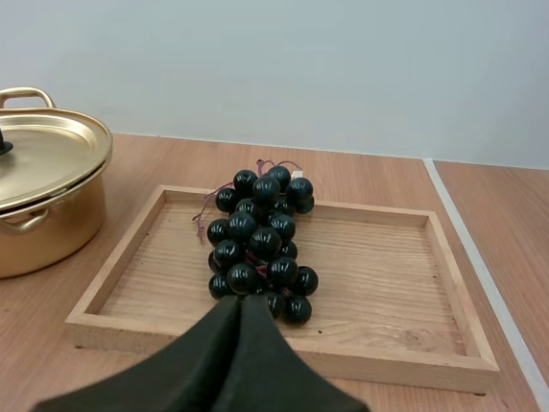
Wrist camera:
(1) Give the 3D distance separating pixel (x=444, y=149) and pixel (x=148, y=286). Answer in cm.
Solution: Straight-line distance, pixel (x=444, y=149) to pixel (x=148, y=286): 38.2 cm.
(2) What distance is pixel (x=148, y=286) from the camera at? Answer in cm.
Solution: Pixel (x=148, y=286) sits 27.4 cm from the camera.
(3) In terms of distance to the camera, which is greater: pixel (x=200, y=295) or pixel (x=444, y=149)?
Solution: Comparing pixel (x=200, y=295) with pixel (x=444, y=149), the object at greater depth is pixel (x=444, y=149).
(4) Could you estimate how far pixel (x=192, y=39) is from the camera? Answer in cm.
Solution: The z-distance from the camera to pixel (x=192, y=39) is 42.0 cm.
